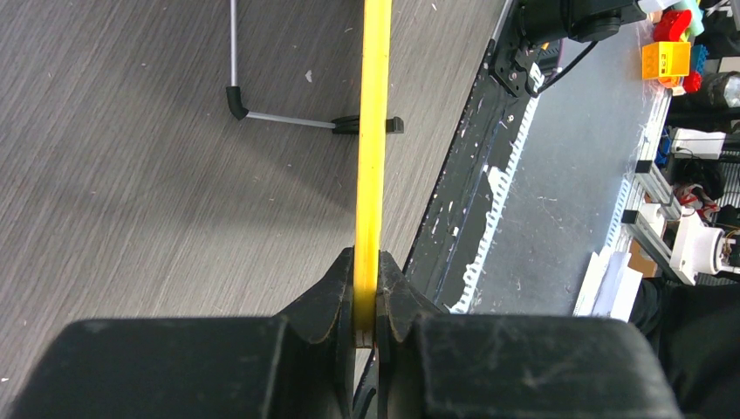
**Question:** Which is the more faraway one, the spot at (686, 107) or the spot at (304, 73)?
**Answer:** The spot at (686, 107).

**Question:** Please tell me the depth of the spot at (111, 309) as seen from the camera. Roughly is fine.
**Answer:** 269 millimetres.

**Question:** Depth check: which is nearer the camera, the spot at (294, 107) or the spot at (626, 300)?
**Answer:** The spot at (294, 107).

